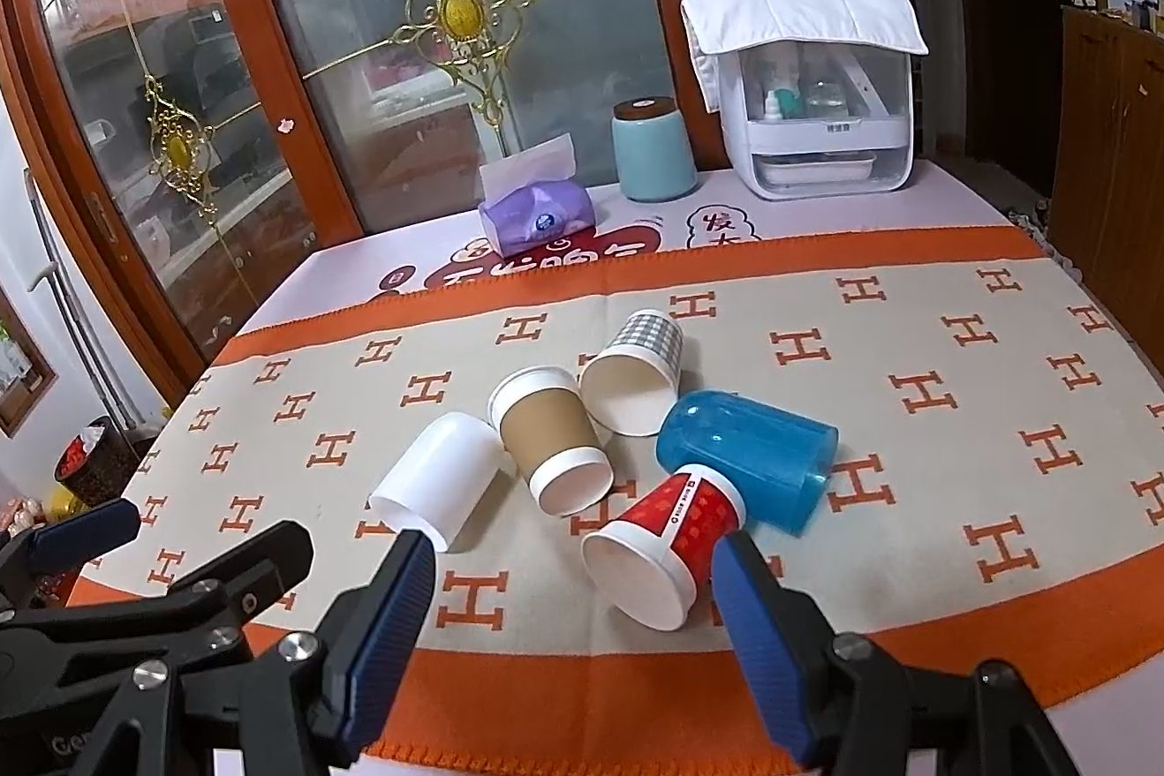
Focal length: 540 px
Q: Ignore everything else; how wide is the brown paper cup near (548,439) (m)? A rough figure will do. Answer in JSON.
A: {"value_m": 0.06}
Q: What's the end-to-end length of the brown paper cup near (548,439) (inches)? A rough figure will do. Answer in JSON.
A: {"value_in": 4}
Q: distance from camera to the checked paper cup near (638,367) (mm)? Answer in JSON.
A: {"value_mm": 375}
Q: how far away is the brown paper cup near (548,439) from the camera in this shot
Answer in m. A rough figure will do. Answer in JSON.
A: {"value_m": 0.34}
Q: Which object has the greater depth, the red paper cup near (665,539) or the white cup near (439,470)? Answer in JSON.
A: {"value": "white cup"}
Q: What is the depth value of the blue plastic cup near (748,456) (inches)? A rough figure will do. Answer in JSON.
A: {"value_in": 12}
